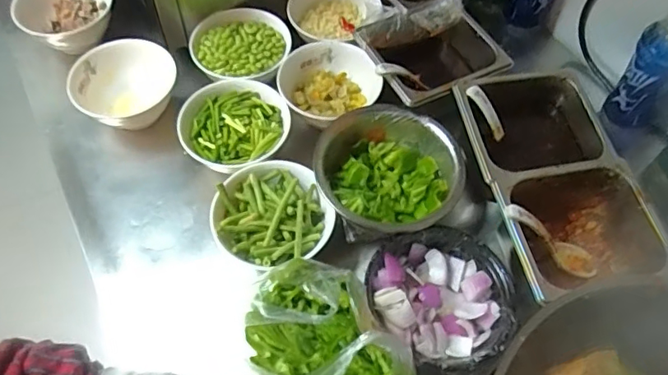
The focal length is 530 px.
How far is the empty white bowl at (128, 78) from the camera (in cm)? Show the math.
Opposite edges: (65, 82), (175, 82)
Real size ~ 15.9 cm
Size in the image = 175 - 65 = 110 px
Distance from the camera = focal length * real size / size in the image = 530 * 15.9 / 110 = 76.6 cm
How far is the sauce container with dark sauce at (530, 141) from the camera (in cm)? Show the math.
Opposite edges: (469, 142), (593, 110)
Real size ~ 17.1 cm
Size in the image = sqrt((593 - 469)**2 + (142 - 110)**2) = 128 px
Distance from the camera = focal length * real size / size in the image = 530 * 17.1 / 128 = 70.8 cm
